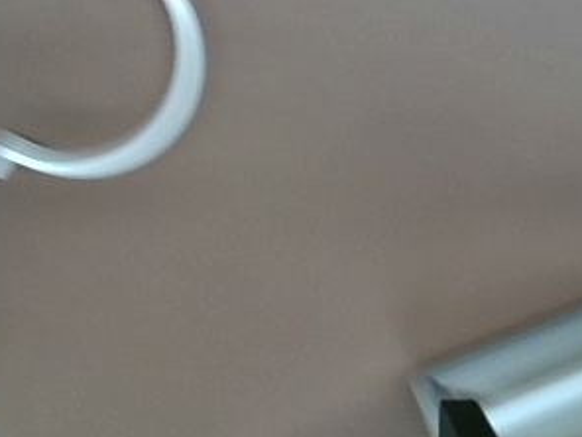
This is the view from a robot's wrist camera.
Input: Looking at this photo, what's the depth of the spot at pixel (506,402) in m?
Output: 0.543
Input: Distance of the spot at pixel (225,18) from the lens in m?
Output: 0.500
Input: Please report the distance between the lens and the spot at pixel (97,355). I need it in m.
Output: 0.577
Input: Along the viewing direction, how far away is the spot at pixel (16,363) in m?
Output: 0.569
Input: Work out how far the spot at pixel (61,101) is from the spot at pixel (97,355). I need it in m.
Output: 0.195
Input: Estimate the real-world distance between the spot at pixel (225,18) and the spot at pixel (506,402). I need it in m.
Output: 0.325
